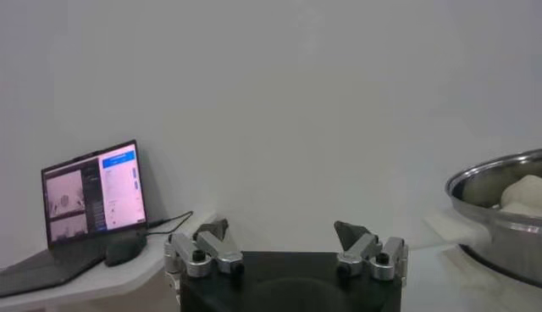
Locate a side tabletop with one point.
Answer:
(162,253)

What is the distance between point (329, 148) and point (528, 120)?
1.359 feet

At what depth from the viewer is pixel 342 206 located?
0.69 meters

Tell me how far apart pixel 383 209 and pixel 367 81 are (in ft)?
1.01

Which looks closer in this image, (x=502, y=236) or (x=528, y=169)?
(x=502, y=236)

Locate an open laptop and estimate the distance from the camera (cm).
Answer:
(92, 194), 79.3 cm

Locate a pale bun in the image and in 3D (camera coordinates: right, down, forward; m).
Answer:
[526,194], at (0.368, 0.054, 0.399)

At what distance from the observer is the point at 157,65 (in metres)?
0.75

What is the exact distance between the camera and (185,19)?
720 millimetres

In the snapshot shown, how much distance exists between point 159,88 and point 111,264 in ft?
1.49

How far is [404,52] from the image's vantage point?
619 millimetres

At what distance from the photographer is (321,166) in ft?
2.27

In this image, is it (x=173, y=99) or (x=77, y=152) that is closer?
(x=173, y=99)

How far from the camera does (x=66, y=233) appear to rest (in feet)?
2.64

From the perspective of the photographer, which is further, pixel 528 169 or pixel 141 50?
pixel 141 50

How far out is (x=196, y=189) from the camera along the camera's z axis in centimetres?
77.5

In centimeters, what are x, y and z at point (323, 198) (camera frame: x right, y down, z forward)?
(12.8, 10.4, 70.2)

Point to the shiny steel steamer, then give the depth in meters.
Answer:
(499, 222), 0.291 meters

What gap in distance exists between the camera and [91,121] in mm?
820

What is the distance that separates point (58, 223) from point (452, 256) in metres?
0.99

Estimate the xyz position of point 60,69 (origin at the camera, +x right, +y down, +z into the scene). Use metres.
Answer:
(-0.629, -0.261, 0.818)

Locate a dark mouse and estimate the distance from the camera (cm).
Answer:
(125, 249), 55.1 cm
